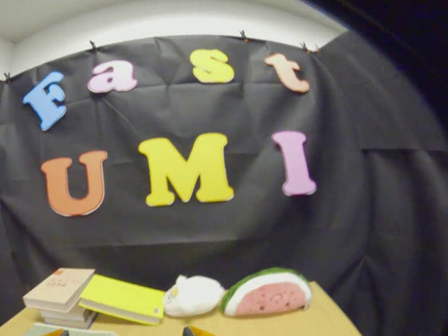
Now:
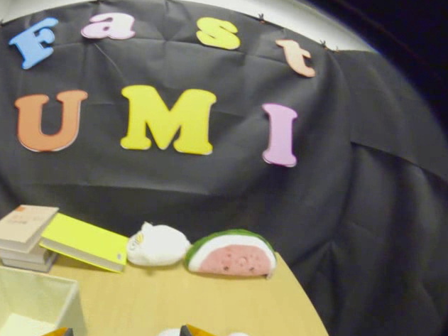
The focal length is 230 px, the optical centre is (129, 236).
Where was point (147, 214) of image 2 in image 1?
[181, 269]
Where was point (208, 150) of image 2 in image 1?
[230, 194]
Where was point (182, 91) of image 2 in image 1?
[195, 138]
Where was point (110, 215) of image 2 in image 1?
[146, 275]
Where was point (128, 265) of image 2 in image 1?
[165, 317]
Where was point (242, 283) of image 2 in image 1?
[279, 318]
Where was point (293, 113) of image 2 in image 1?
[302, 136]
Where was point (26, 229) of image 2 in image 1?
[65, 291]
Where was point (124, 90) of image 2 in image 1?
[141, 146]
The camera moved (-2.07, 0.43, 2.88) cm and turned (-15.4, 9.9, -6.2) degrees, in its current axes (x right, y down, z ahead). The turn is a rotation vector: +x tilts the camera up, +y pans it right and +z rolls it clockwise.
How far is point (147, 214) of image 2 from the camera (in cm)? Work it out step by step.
Match in image 1: (181, 269)
Lens distortion: too large to triangulate
Estimated depth ≈ 92.6 cm
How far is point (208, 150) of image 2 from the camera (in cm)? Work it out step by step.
Match in image 1: (230, 194)
Lens distortion: too large to triangulate
Estimated depth ≈ 78.2 cm
